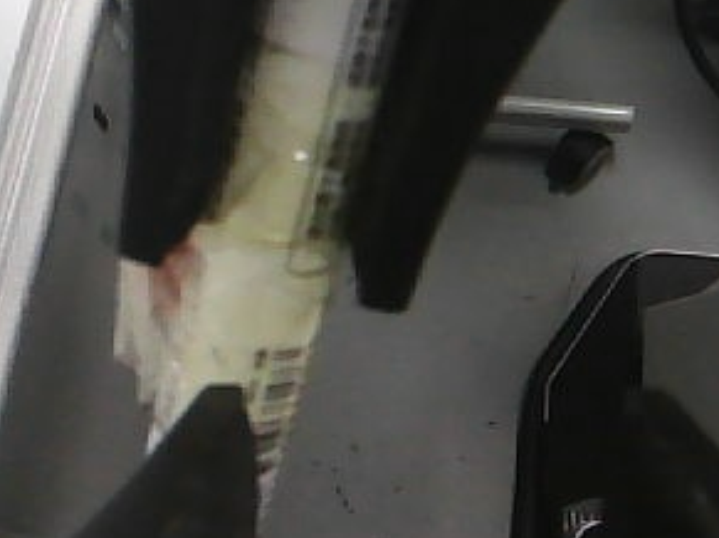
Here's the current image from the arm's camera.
Compute the depth of the spot at (273, 462) in camera coordinates. (Unit: m)
~0.139 metres
For this image, determine the depth of the spot at (426, 304). (Unit: m)
~1.223 metres
Looking at this photo, what's the depth of the spot at (275, 55)? (Unit: m)
~0.104 metres
Could you estimate how far the spot at (705, 477) is from the camera? (Unit: m)
~0.095 metres
distance from camera to the spot at (149, 173)? (Unit: m)
~0.107 metres
need distance the spot at (273, 462) to the spot at (426, 304)
(Unit: m)
~1.087 metres
What distance is there between the spot at (312, 102) and the spot at (705, 477)? (Unit: m)
~0.045 metres
